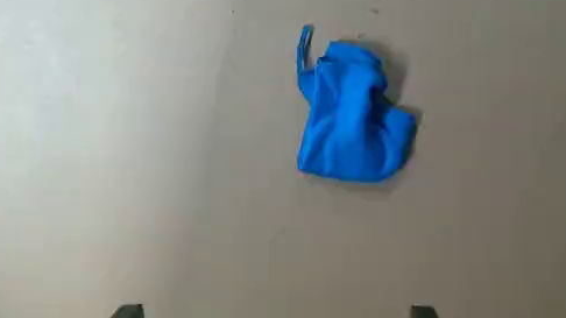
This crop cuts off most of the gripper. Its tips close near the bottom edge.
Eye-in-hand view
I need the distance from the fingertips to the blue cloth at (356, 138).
32.0 centimetres.

